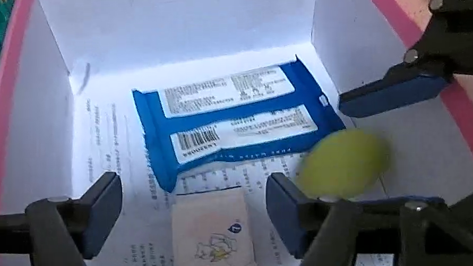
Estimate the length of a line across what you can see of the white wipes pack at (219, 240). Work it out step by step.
Actual size ≈ 4.3 cm
Edge pixels: (172, 246), (252, 237)
Size in pixels = sqrt((252 - 172)^2 + (246 - 237)^2) = 81 px
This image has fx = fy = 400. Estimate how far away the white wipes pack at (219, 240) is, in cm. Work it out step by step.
Depth = focal length * actual size / size in pixels = 400 * 4.3 / 81 = 21.2 cm
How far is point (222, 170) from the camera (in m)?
0.236
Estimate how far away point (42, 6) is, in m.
0.251
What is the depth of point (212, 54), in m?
0.308
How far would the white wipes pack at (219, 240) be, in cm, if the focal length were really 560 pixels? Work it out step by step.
Depth = focal length * actual size / size in pixels = 560 * 4.3 / 81 = 29.7 cm
